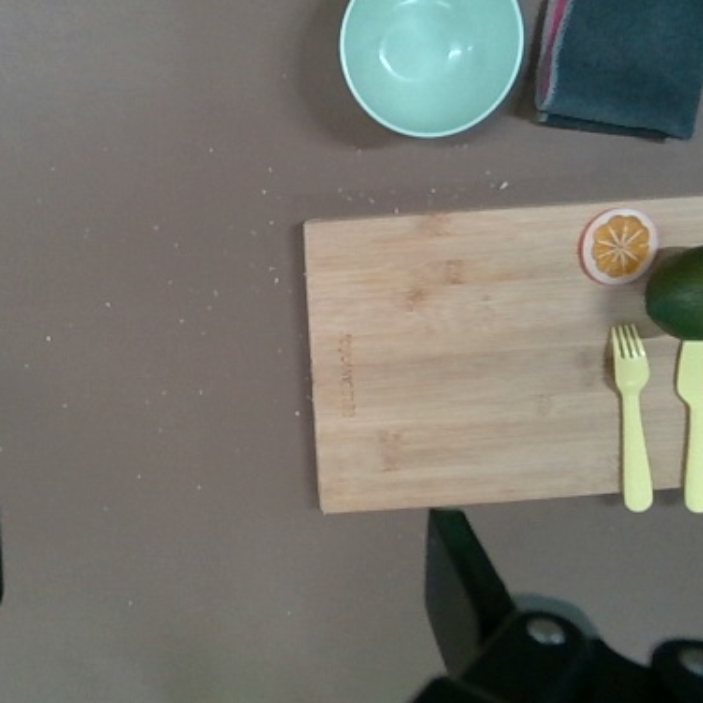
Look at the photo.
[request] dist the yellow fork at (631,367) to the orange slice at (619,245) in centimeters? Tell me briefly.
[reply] It comes to 9.3 cm.
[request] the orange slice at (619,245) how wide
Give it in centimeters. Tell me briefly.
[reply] About 5.7 cm across.
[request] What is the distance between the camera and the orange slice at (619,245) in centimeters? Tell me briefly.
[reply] Depth: 53.2 cm.
